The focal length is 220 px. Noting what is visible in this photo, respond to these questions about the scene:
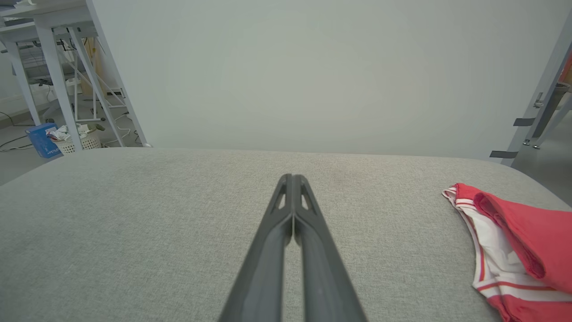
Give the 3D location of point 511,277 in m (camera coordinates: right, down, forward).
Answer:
(0.210, 0.110, 0.192)

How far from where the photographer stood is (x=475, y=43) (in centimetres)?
46.1

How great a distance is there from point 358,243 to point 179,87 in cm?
69.4

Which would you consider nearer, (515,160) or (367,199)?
(367,199)

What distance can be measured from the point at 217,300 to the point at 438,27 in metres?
0.634

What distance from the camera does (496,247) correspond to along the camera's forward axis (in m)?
0.220

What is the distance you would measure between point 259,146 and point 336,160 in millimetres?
355

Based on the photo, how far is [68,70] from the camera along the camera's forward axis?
2.085 m

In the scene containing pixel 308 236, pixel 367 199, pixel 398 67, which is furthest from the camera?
pixel 398 67

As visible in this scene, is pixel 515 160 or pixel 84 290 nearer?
pixel 84 290

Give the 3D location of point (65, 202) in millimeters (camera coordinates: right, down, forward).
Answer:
(-365, 72, 354)

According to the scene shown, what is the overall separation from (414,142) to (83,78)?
2934 mm

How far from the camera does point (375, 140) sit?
0.628 metres

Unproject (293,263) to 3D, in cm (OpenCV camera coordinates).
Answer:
(0.9, 11.2, 23.5)

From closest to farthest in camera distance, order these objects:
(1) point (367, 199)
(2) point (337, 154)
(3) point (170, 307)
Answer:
1. (3) point (170, 307)
2. (1) point (367, 199)
3. (2) point (337, 154)

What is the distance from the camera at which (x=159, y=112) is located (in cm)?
77.2

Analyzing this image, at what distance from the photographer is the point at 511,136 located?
1.764 feet

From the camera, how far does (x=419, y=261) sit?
0.752 feet

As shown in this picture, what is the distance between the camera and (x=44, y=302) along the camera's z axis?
21.3 cm

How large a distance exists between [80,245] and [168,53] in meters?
0.576

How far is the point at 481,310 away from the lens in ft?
0.607

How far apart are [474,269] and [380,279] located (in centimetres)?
10.1

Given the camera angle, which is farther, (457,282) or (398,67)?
(398,67)
